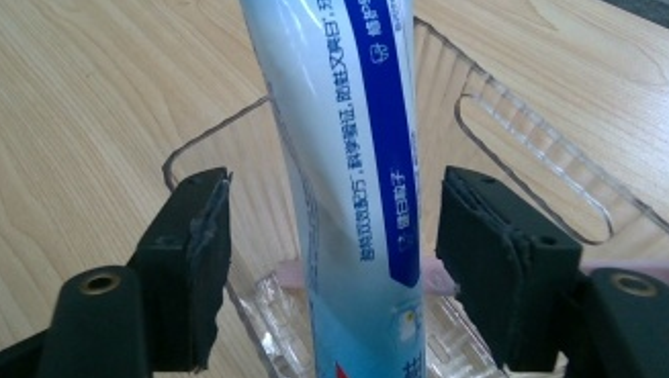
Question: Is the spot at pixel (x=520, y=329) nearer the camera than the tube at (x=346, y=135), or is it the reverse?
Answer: The spot at pixel (x=520, y=329).

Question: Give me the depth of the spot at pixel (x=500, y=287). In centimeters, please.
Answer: 8.1 cm from the camera.

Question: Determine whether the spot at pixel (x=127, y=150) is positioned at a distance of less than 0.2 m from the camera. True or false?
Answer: false

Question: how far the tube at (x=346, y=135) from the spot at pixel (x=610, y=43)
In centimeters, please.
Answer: approx 26.3 cm

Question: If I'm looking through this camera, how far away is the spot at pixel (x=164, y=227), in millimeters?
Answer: Roughly 75 mm.

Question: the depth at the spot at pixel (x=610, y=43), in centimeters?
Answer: Somewhere near 29.2 cm.

